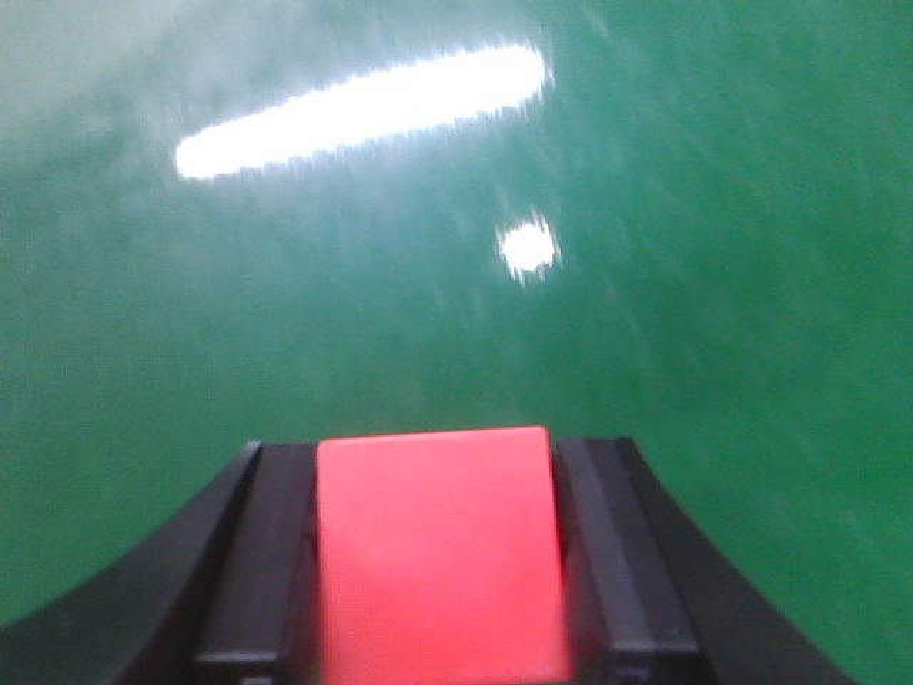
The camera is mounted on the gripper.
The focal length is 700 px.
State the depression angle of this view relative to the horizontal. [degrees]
77
